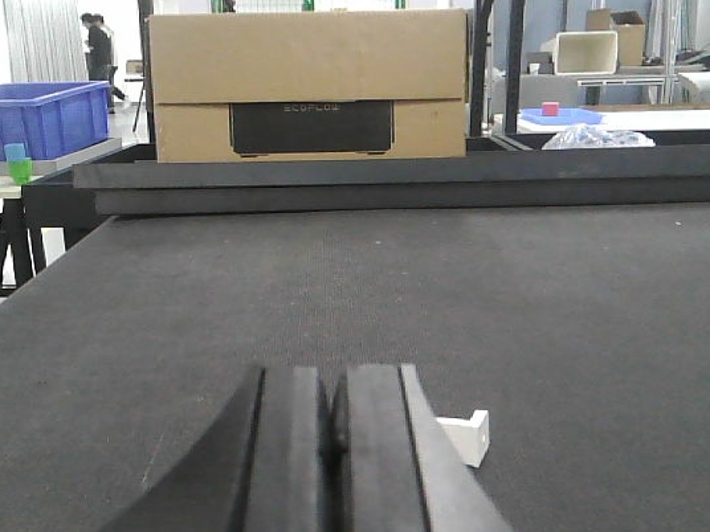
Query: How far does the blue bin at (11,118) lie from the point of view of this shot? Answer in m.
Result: 1.409m
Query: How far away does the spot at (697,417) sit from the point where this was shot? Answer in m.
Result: 0.444m
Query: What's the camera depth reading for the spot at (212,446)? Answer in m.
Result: 0.091m
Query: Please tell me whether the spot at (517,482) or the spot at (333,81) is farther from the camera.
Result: the spot at (333,81)
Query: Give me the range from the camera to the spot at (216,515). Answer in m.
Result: 0.077m
